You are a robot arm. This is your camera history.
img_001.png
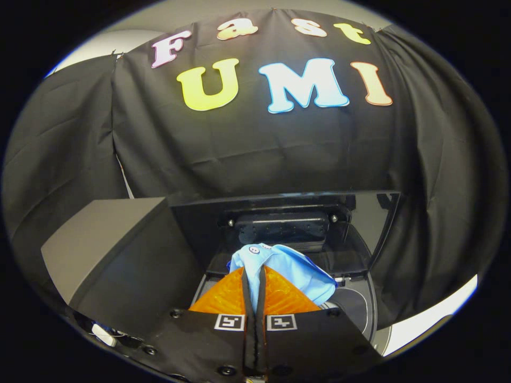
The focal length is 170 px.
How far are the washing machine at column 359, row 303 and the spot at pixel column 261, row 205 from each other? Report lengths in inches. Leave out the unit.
11.0
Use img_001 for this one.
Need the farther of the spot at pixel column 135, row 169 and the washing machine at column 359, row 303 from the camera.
spot at pixel column 135, row 169
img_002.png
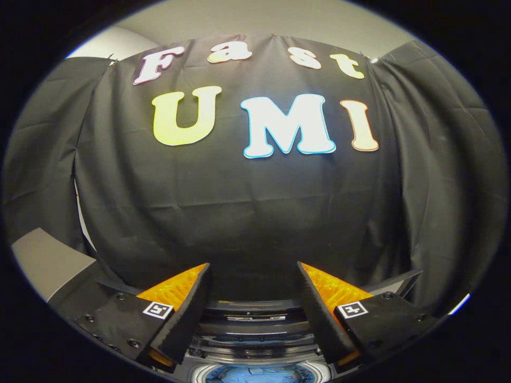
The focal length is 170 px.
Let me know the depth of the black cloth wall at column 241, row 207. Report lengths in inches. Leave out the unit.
26.0
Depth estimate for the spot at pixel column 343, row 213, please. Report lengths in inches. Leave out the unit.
26.2
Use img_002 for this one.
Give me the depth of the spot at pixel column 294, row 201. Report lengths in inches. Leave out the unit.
25.7
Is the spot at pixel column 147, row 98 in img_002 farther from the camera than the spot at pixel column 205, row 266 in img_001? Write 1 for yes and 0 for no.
1
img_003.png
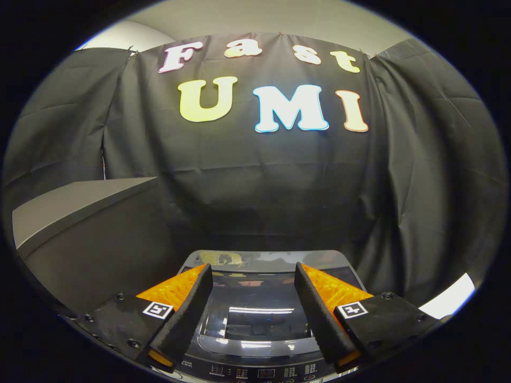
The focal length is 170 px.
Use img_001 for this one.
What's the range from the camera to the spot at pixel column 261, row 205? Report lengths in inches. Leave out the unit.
9.4
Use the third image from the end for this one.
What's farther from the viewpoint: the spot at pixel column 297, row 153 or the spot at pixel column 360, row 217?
spot at pixel column 297, row 153
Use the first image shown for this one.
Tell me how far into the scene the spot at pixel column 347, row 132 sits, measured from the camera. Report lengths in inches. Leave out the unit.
25.5
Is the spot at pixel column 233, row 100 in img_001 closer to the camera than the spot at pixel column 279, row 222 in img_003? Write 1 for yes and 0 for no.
1
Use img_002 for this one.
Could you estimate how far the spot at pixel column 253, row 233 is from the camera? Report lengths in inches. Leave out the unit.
26.3
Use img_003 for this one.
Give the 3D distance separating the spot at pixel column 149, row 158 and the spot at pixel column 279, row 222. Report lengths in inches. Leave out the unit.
31.2
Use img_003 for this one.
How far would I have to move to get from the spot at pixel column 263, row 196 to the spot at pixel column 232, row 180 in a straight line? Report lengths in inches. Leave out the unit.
6.7
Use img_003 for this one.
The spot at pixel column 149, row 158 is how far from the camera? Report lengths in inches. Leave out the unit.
31.3
